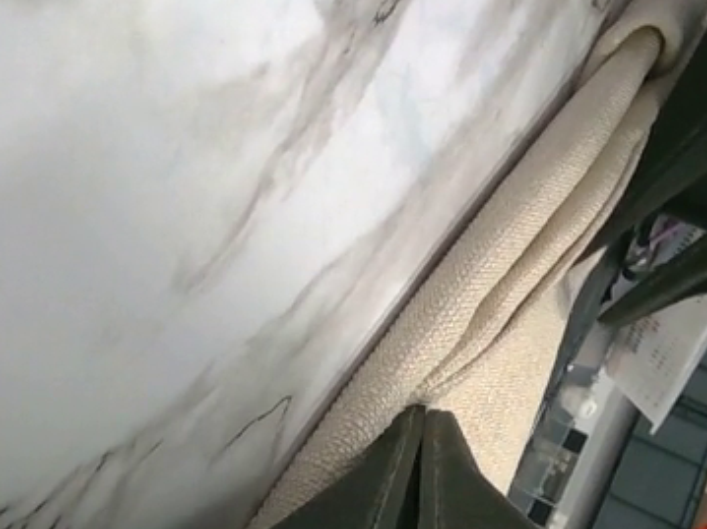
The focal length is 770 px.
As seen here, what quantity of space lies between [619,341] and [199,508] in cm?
95.6

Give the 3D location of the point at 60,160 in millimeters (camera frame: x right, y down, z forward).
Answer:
(-20, -7, 56)

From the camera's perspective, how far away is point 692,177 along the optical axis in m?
0.225

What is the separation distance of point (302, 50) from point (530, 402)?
0.146 m

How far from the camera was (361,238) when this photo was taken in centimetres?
10.8

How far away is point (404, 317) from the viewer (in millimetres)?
136

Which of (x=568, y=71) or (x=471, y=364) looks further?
(x=568, y=71)

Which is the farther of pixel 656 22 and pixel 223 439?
pixel 656 22

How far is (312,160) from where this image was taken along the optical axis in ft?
0.284

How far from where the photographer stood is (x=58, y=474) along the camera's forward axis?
6.8 cm

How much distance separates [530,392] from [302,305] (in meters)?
0.115

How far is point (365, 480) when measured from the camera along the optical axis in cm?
10.2

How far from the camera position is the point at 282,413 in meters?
0.108

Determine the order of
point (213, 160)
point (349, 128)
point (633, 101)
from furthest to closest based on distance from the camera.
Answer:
point (633, 101)
point (349, 128)
point (213, 160)

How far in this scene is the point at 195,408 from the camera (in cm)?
8.6

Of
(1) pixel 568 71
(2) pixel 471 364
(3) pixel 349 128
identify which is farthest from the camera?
(1) pixel 568 71

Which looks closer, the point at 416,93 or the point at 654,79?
the point at 416,93

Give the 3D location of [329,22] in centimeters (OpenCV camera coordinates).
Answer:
(-0.2, -2.4, 7.9)

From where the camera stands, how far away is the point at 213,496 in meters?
0.098

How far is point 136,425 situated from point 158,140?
2.9 centimetres

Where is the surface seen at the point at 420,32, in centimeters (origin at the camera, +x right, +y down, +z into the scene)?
(0.9, -2.9, 9.9)

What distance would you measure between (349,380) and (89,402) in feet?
0.209
